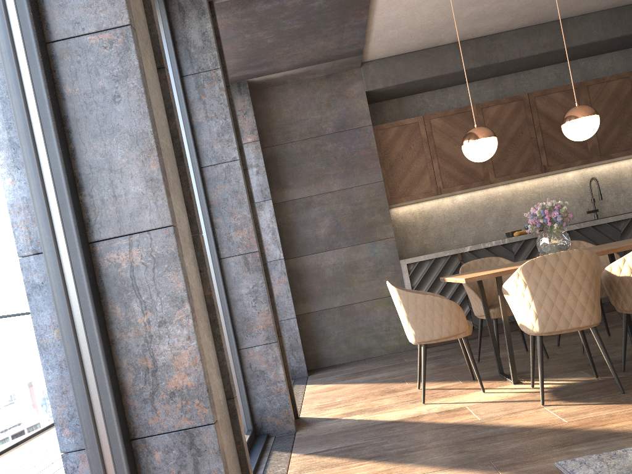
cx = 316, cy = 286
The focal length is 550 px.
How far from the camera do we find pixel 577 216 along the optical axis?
6.15 metres

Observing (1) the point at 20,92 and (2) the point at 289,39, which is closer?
(1) the point at 20,92

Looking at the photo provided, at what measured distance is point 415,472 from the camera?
2493 millimetres

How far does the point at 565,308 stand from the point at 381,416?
4.24ft

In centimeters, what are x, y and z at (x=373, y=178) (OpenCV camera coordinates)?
(61, -114, 572)

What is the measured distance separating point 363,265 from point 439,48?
7.80ft

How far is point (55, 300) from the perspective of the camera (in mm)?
1443

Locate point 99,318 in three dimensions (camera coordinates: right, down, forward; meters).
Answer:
(-0.63, 0.09, 1.59)

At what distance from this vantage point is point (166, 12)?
344cm

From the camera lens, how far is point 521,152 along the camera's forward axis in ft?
19.1

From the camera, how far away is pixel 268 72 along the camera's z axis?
532 cm

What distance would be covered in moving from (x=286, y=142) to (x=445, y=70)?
1817 mm

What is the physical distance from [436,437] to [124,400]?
181 cm

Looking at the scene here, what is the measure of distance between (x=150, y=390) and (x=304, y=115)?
15.2ft

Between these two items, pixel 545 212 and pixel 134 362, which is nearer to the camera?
pixel 134 362

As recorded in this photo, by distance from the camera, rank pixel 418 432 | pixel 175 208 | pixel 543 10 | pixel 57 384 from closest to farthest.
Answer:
1. pixel 57 384
2. pixel 175 208
3. pixel 418 432
4. pixel 543 10

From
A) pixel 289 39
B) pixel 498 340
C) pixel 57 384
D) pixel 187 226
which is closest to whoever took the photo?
pixel 57 384

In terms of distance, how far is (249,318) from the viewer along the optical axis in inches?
139

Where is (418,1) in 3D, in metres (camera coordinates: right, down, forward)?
(0.86, -2.40, 4.58)

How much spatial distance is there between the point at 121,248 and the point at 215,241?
1.89 metres

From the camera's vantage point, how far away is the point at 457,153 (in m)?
5.83

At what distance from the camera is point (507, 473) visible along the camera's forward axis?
2.29 metres
